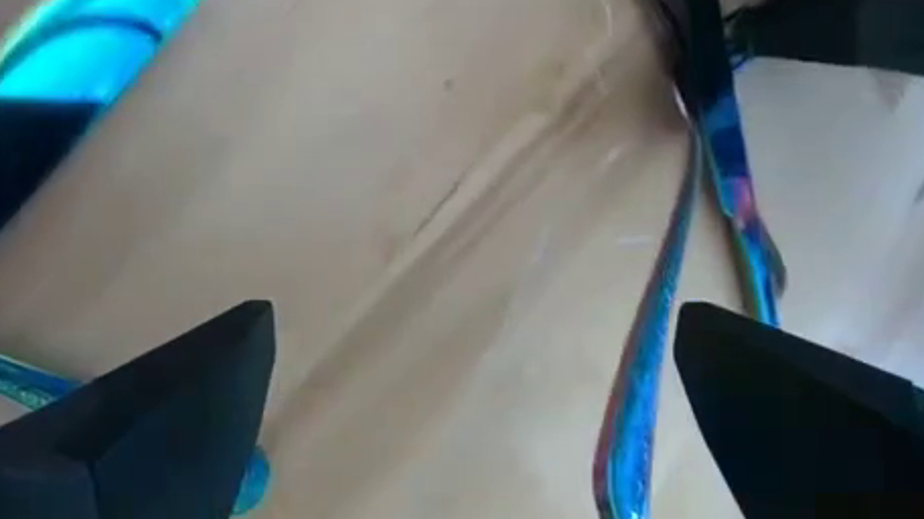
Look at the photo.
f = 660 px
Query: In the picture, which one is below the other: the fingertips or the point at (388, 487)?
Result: the point at (388, 487)
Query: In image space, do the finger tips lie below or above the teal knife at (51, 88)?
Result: below
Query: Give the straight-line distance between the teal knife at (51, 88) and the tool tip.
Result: 89 millimetres
